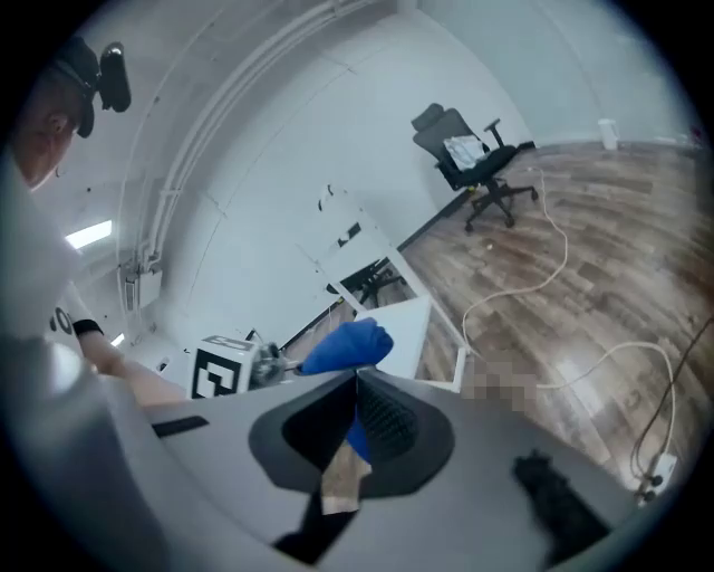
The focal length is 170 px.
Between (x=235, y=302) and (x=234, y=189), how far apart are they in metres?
1.792

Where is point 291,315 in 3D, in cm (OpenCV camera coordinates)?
(-112.0, 47.1, 260.4)

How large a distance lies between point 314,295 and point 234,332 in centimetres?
195.7

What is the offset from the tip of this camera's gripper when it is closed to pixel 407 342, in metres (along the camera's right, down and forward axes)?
(0.139, 0.104, 0.344)

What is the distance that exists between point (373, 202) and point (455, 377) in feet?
6.294

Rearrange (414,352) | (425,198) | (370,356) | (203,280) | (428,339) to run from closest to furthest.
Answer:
1. (370,356)
2. (414,352)
3. (428,339)
4. (425,198)
5. (203,280)

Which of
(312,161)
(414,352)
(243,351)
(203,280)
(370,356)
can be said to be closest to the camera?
(243,351)

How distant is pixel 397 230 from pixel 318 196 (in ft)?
3.496

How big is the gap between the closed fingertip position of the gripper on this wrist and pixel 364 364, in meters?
0.076

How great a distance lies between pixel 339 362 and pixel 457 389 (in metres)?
0.628

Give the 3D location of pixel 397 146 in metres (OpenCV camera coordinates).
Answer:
(0.429, -1.619, 1.601)

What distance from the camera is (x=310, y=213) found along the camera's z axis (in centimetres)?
194.4

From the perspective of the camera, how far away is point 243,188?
1.760 meters

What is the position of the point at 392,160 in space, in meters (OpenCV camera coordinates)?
(0.366, -1.468, 1.673)

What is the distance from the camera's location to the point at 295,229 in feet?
6.632

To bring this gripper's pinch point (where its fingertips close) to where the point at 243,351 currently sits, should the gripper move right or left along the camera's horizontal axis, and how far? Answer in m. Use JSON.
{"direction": "left", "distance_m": 0.103}

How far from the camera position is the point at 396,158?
5.450 ft

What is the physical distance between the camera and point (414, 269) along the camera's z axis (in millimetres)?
1597

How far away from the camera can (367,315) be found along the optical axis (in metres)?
0.728

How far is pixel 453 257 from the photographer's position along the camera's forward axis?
1262 millimetres

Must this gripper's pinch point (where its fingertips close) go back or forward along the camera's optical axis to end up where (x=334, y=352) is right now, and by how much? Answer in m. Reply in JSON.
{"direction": "forward", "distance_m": 0.077}

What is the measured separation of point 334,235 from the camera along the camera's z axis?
2.064 metres

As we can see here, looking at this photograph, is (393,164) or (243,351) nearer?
(243,351)

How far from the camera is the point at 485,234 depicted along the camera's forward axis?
1.124m

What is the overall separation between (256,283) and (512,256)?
296.1 cm

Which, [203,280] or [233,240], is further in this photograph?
[203,280]
